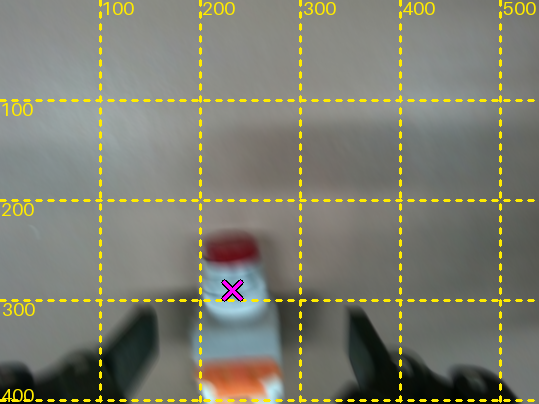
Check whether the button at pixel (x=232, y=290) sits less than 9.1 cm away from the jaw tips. Yes
